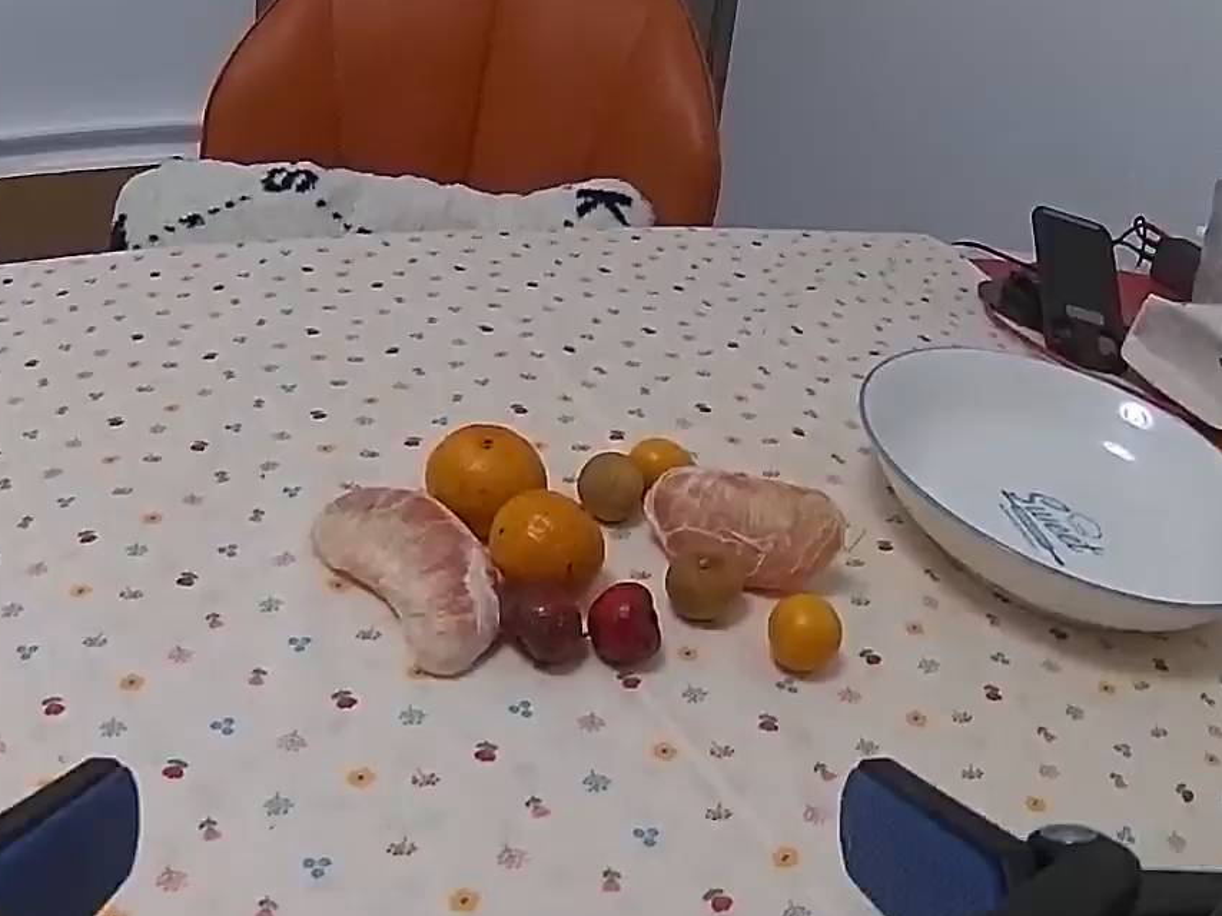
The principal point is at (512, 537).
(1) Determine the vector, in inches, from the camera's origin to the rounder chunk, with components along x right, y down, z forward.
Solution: [3.5, 0.1, 14.7]
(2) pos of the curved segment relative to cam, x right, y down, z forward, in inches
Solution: [-1.1, 0.7, 13.7]
